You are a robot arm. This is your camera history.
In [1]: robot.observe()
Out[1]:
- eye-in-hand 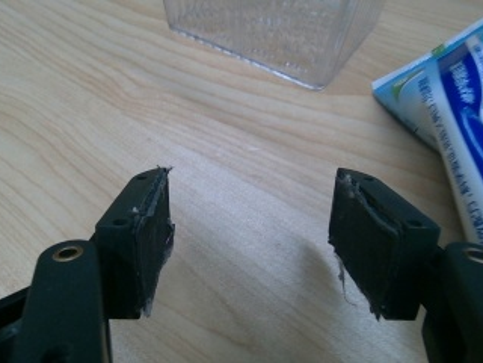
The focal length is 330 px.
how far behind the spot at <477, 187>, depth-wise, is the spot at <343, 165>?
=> 4.4 cm.
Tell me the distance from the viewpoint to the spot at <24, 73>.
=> 16.5 cm.
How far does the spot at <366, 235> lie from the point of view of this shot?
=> 8.0 cm.
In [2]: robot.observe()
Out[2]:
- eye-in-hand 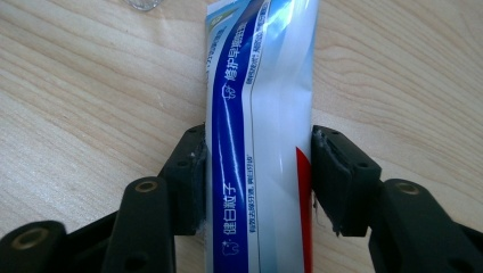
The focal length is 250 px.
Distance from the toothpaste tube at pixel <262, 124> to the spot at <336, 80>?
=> 6.7 cm.
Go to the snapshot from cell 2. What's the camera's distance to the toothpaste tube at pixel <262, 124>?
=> 8.4 cm.
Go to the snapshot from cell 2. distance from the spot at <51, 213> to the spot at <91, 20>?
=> 8.4 cm.
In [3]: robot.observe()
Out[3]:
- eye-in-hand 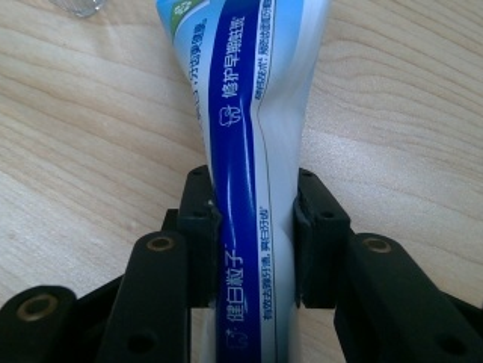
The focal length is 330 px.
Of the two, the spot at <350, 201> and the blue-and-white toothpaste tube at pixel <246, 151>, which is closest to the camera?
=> The blue-and-white toothpaste tube at pixel <246, 151>.
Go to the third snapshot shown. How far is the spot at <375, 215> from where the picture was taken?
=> 12.5 cm.
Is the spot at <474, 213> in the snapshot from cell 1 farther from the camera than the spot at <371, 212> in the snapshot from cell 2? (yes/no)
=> Yes.
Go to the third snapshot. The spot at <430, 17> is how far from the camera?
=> 13.6 cm.
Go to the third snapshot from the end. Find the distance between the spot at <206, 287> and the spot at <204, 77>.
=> 10.4 cm.
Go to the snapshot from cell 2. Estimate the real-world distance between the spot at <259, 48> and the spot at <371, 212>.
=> 6.1 cm.
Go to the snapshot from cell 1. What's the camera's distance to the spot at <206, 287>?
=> 10.9 cm.
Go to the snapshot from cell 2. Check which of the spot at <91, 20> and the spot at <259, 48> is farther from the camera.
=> The spot at <91, 20>.
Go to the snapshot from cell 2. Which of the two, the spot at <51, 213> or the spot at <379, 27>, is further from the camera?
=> The spot at <379, 27>.
